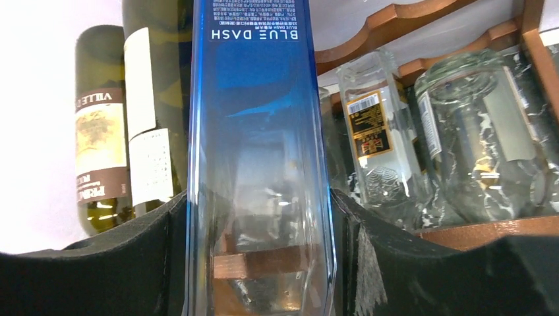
What is the depth value of the blue bottle @ (260, 164)?
4.8 inches
How far back from the lens is the point at (215, 106)?
5.0 inches
Find which of the point at (473, 166) and the point at (133, 55) lies farther from the camera.
the point at (473, 166)
Which is closer: the point at (228, 101), the point at (115, 179)?
the point at (228, 101)
What is the depth value of the point at (185, 163)?
7.3 inches
Estimate the distance from the camera to the point at (371, 291).
3.1 inches
What's the straight distance from the blue bottle @ (260, 164) over to the point at (228, 101)?
1.3 inches
